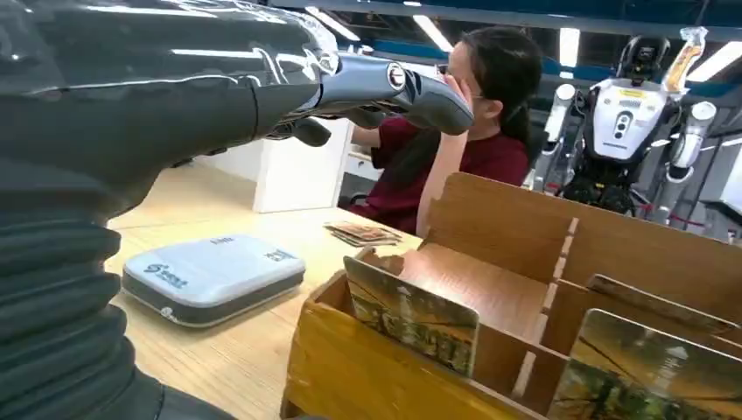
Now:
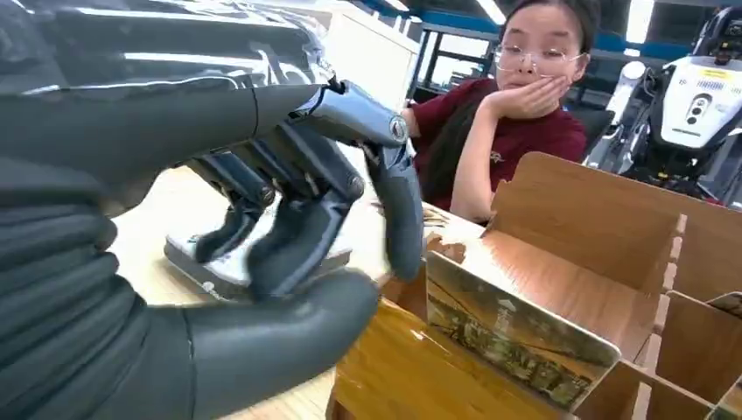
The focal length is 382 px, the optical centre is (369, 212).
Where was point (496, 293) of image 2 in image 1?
[395, 282]
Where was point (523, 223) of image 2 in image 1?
[452, 234]
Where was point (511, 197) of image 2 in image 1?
[440, 212]
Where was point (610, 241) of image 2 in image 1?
[523, 244]
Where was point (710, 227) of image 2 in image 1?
[596, 227]
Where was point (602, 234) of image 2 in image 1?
[516, 238]
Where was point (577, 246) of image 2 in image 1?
[498, 250]
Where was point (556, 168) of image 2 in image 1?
[474, 185]
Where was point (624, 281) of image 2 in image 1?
[537, 277]
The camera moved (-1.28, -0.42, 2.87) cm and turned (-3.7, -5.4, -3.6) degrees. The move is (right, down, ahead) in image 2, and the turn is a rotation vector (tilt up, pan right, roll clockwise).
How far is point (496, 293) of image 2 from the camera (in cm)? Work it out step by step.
Match in image 1: (395, 282)
Lens distortion: small
With the camera's turn undone = (395, 282) rotated by (3.7, 5.4, 3.6) degrees = (427, 260)
Disparity in x = 427 - 496 = -69 px
Pixels from centre = 427 - 369 = 58 px
Depth = (focal length * move right - pixels from centre * move ahead) / disparity = (382 * (-1.28) - 58 * 2.87) / (-69) = (-488.96 - 166.46) / (-69) = -655.42 / (-69) = 9.5 cm
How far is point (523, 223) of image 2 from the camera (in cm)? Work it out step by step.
Match in image 1: (452, 234)
Lens distortion: small
With the camera's turn undone = (452, 234) rotated by (3.7, 5.4, 3.6) degrees = (490, 216)
Disparity in x = 490 - 523 = -33 px
Pixels from centre = 490 - 369 = 121 px
Depth = (focal length * move right - pixels from centre * move ahead) / disparity = (382 * (-1.28) - 121 * 2.87) / (-33) = (-488.96 - 347.27) / (-33) = -836.23 / (-33) = 25.3 cm
